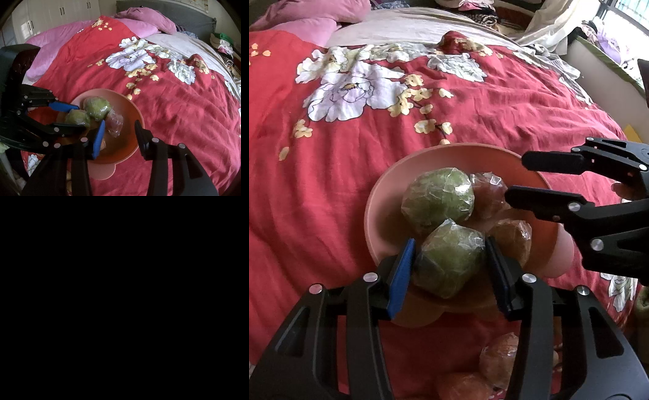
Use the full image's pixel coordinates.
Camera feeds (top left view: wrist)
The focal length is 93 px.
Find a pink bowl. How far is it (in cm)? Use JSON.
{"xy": [135, 108], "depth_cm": 15.1}
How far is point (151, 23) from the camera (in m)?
0.544
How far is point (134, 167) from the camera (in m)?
0.103
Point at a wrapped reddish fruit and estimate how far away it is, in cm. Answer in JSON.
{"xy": [114, 125], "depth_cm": 13.7}
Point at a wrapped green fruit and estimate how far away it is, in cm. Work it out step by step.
Position in the image: (98, 108)
Opposite edges: (89, 116), (103, 97)
Apparent size = sqrt((103 - 89)^2 + (116 - 97)^2) = 24 px
Actual size ≈ 4.0 cm
Distance = focal length * actual size / apparent size = 93 * 4.0 / 24 = 15.5 cm
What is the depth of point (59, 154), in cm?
5.1
